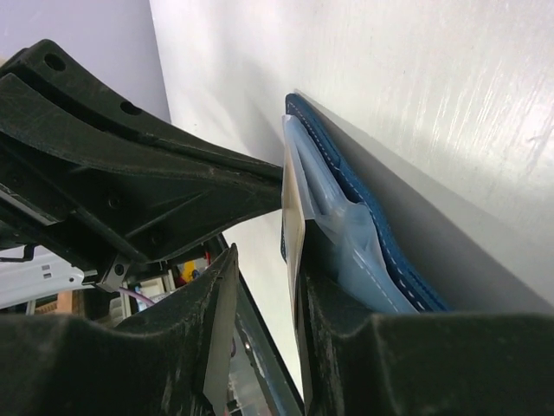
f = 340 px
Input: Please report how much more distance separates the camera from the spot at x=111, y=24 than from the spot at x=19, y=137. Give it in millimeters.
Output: 439 mm
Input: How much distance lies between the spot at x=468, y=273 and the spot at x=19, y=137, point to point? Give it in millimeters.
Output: 148 mm
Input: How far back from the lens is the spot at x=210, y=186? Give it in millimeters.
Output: 153 mm
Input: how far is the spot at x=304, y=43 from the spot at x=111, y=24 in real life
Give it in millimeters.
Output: 568 mm
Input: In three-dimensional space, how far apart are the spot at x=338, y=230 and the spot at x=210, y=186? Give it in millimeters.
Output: 68 mm
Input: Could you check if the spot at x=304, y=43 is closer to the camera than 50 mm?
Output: no
